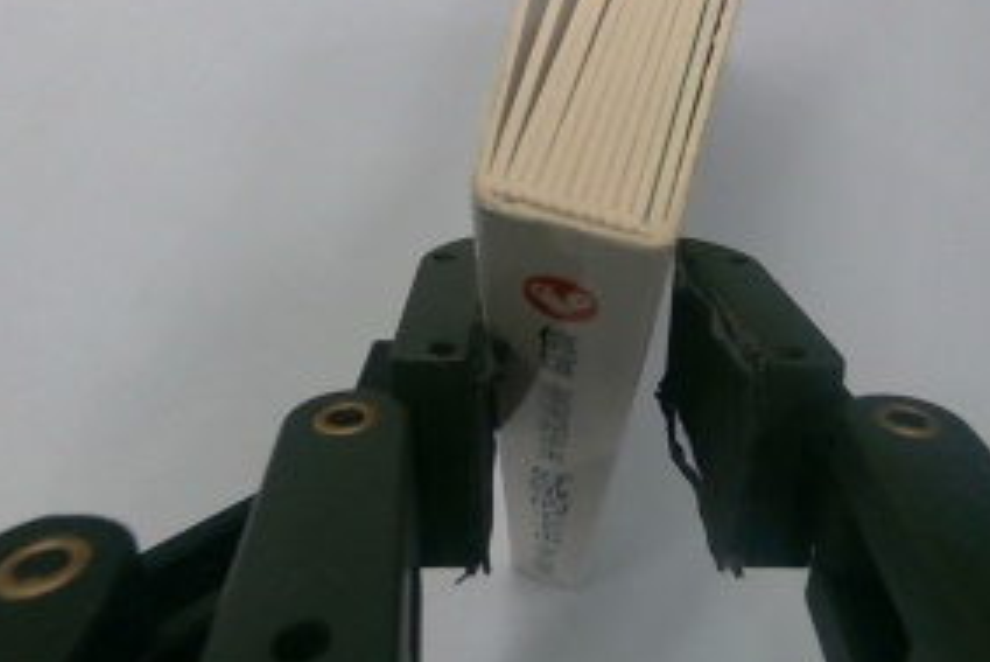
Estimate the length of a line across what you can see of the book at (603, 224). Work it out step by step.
Real size: about 1.9 cm
Edges: (474, 190), (674, 243)
Size in the image = sqrt((674 - 474)^2 + (243 - 190)^2) = 207 px
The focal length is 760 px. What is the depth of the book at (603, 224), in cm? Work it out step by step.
Distance = focal length * real size / size in the image = 760 * 1.9 / 207 = 7.0 cm
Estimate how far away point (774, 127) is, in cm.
23.5
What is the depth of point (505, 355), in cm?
9.0
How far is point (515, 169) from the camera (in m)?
0.072
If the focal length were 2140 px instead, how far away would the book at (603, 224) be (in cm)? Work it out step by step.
Distance = focal length * real size / size in the image = 2140 * 1.9 / 207 = 19.6 cm
